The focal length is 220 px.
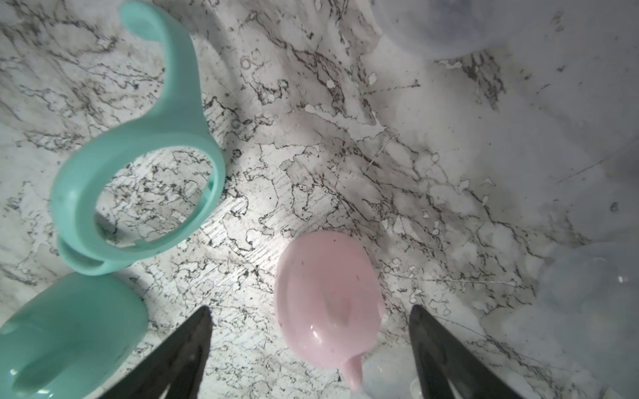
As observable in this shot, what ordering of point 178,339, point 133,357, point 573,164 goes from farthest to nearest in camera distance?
point 133,357 > point 573,164 > point 178,339

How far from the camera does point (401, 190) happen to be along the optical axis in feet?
0.471

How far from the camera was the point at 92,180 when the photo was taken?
76mm

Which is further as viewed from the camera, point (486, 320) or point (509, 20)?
point (486, 320)

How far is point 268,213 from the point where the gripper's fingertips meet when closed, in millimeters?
69

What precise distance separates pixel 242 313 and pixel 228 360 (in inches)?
1.70

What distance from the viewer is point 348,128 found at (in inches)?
5.24

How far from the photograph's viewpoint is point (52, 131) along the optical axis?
0.129 metres

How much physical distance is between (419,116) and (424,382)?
12.1 cm

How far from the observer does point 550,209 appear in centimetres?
15.0

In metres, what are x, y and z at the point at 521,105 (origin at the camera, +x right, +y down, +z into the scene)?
(0.125, -0.049, 0.133)

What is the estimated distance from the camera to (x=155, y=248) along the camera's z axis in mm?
113

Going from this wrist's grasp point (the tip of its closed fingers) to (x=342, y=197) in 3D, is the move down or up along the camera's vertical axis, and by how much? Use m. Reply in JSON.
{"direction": "up", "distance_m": 0.049}

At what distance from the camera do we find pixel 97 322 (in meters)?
0.133

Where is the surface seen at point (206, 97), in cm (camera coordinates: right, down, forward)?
(-5.9, -5.1, 12.7)

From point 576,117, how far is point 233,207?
217mm

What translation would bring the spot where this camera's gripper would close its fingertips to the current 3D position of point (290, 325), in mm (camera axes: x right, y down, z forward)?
(-11, 11, 18)

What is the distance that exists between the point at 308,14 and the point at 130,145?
0.103 m

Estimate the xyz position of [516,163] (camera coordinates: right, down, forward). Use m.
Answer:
(0.130, -0.018, 0.142)

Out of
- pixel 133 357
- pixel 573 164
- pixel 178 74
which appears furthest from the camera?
pixel 133 357

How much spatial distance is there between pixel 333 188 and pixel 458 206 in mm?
84

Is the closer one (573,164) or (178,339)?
(178,339)

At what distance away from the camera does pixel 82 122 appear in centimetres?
12.8

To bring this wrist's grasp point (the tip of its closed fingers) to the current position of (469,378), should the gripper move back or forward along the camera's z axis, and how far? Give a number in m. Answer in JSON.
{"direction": "back", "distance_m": 0.034}

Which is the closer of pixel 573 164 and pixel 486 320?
pixel 573 164

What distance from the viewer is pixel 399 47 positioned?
12.3 cm

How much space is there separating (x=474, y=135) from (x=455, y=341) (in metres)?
0.114
